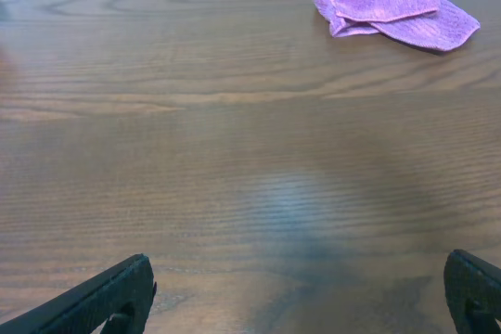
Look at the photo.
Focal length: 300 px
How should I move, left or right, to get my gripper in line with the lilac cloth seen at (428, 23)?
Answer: right
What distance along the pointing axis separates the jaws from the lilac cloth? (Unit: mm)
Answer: 326
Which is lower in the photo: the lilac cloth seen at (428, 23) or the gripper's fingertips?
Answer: the gripper's fingertips
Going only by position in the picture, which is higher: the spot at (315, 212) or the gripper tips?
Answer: the spot at (315, 212)
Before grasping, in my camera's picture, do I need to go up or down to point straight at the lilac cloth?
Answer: up
